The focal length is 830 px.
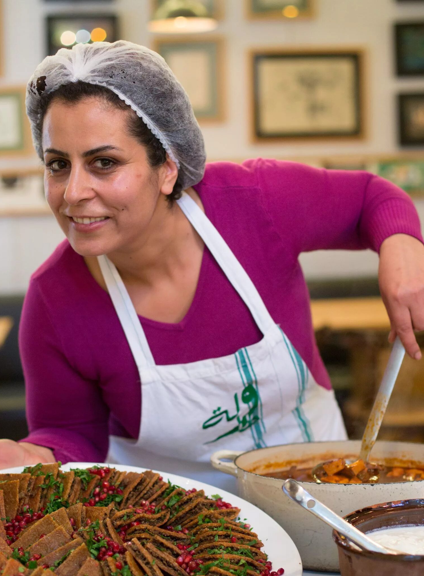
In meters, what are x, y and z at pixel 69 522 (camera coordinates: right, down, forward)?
(-0.21, 0.35, 1.23)

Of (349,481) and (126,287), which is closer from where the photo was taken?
(349,481)

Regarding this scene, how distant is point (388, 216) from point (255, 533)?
0.79 meters

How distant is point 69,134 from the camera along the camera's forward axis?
5.05 ft

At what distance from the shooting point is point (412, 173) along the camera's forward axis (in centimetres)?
613

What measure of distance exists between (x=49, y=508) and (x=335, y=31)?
209 inches

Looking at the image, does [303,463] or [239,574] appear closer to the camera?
[239,574]

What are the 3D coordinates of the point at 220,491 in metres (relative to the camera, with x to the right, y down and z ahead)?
(0.02, 0.34, 1.40)

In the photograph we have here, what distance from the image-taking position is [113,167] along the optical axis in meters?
1.59

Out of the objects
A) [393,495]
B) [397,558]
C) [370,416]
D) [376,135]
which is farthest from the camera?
[376,135]

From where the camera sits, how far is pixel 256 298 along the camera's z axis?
6.08ft

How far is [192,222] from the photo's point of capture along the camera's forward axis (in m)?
1.86

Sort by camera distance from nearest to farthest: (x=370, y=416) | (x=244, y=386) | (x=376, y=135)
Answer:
(x=370, y=416), (x=244, y=386), (x=376, y=135)

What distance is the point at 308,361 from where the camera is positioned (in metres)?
1.99

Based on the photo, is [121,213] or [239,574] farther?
[121,213]

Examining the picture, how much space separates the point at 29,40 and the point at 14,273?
5.34ft

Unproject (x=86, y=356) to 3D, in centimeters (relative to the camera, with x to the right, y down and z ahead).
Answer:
(-27, 15, 180)

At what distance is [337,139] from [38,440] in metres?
4.74

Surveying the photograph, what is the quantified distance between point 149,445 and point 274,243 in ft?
1.76

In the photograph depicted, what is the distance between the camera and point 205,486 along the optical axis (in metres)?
1.43

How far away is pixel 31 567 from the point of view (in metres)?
1.11

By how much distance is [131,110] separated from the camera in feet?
5.35

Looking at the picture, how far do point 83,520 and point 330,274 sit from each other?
5031mm
